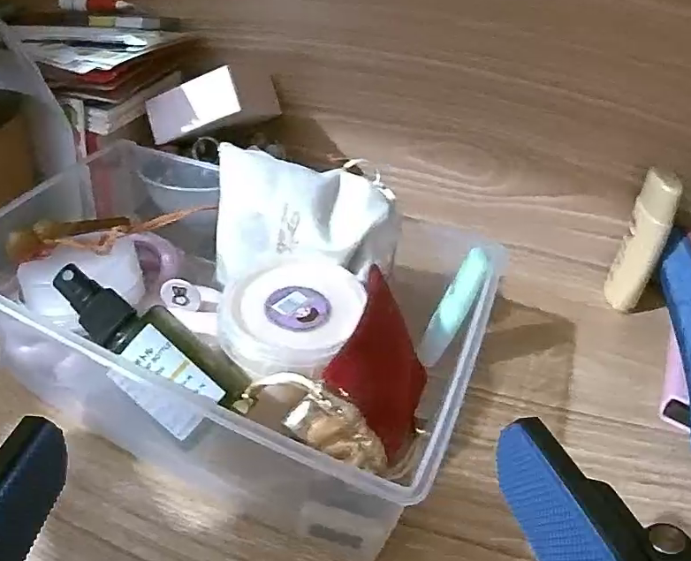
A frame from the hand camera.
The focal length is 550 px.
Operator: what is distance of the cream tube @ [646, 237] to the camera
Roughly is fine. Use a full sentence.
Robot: Looking through the camera, the cream tube @ [646, 237] is about 32 cm away.
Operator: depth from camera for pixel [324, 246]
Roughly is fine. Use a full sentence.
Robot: From where the picture was taken, pixel [324, 246] is about 26 cm away.
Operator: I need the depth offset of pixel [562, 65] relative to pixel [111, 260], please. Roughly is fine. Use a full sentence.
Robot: In this image, pixel [562, 65] is behind pixel [111, 260] by roughly 9 cm.
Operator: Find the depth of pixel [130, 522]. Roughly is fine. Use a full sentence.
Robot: The depth at pixel [130, 522] is 21 cm.
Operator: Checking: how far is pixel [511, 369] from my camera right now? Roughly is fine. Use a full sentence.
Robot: The camera sees pixel [511, 369] at a depth of 31 cm.
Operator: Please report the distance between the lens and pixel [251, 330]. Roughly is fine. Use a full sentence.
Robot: Measured from the camera, pixel [251, 330] is 22 cm away.
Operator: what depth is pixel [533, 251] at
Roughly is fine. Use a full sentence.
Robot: Pixel [533, 251] sits 41 cm from the camera.
